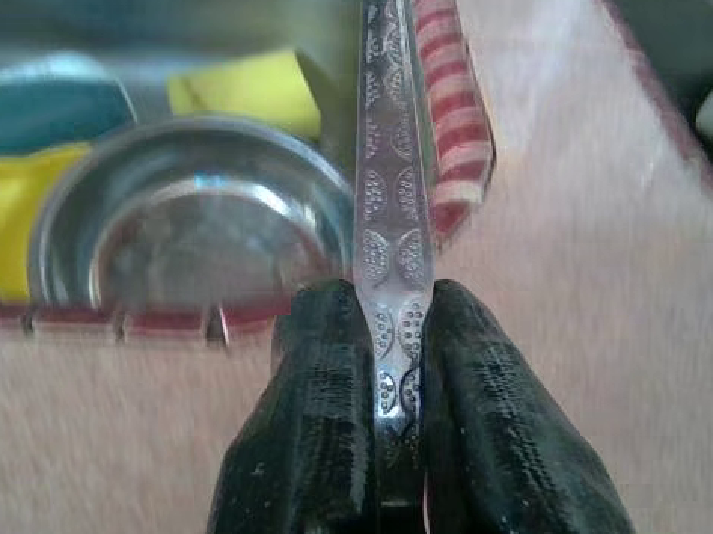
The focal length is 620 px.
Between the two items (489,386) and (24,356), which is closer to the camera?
(489,386)

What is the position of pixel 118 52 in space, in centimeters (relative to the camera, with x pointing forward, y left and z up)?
(41.1, 16.5, 14.9)

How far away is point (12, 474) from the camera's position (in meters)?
0.108

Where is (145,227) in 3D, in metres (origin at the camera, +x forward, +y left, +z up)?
(0.270, 0.096, 0.018)

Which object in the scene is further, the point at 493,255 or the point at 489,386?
the point at 493,255

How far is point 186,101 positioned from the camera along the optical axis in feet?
1.261

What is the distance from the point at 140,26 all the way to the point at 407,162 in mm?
364

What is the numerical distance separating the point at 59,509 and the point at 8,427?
20 millimetres

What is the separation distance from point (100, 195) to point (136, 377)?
6.07 inches

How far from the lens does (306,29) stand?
40.0 cm

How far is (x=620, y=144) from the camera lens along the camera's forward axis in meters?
0.194

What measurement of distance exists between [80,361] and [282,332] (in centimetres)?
5.7

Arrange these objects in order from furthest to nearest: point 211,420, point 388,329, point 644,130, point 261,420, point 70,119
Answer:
point 70,119
point 644,130
point 211,420
point 388,329
point 261,420

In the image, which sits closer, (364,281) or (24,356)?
(364,281)

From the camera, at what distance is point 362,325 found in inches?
3.36

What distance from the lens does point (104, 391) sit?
0.121 m

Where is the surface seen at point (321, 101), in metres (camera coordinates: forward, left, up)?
(0.405, 0.024, 0.111)

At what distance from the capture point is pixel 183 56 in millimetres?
417

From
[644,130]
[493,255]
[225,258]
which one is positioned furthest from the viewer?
[225,258]

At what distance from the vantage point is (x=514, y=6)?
0.248m

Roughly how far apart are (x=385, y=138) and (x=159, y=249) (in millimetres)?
184

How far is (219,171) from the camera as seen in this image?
291 mm

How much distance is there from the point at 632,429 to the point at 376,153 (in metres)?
0.080
